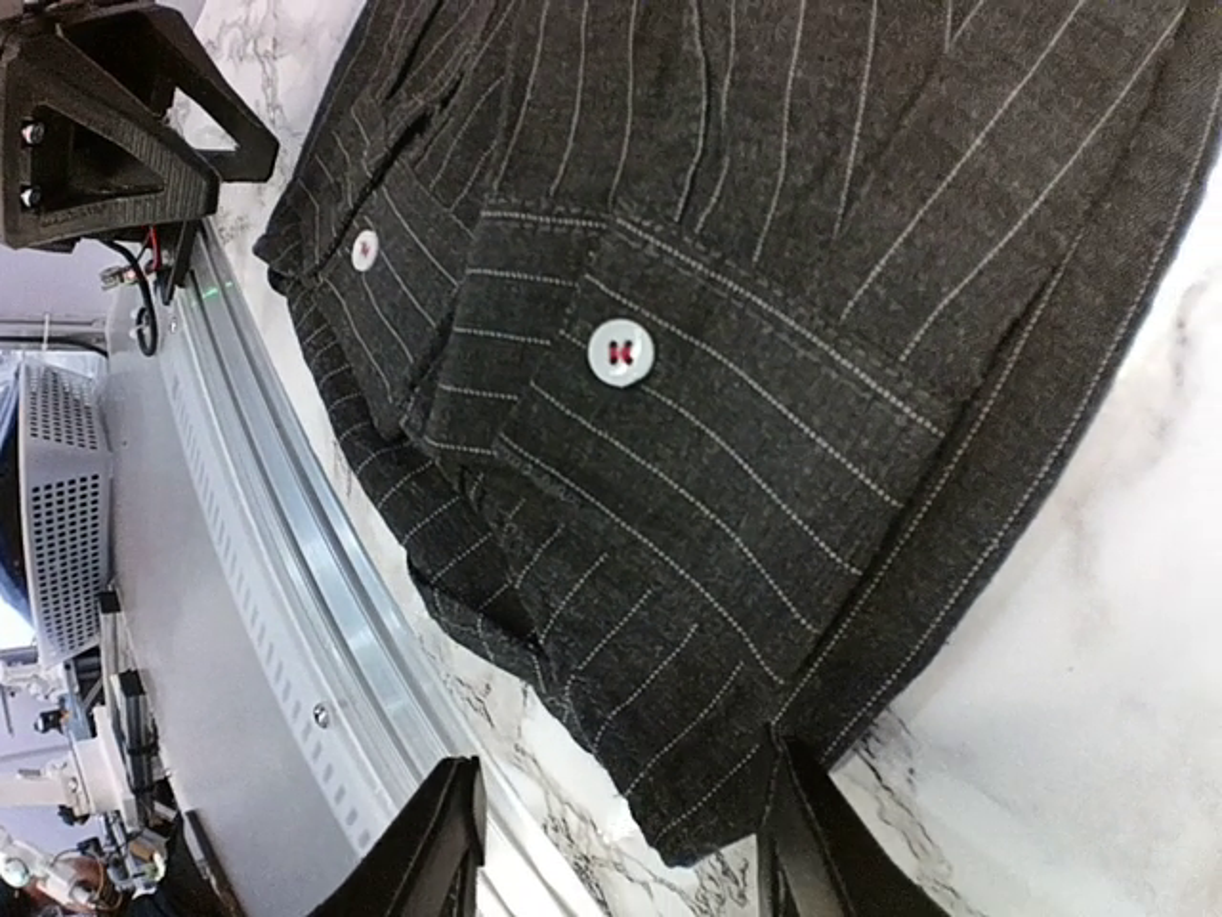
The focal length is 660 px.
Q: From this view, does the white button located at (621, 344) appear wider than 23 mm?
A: no
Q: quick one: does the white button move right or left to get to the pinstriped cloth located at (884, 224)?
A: right
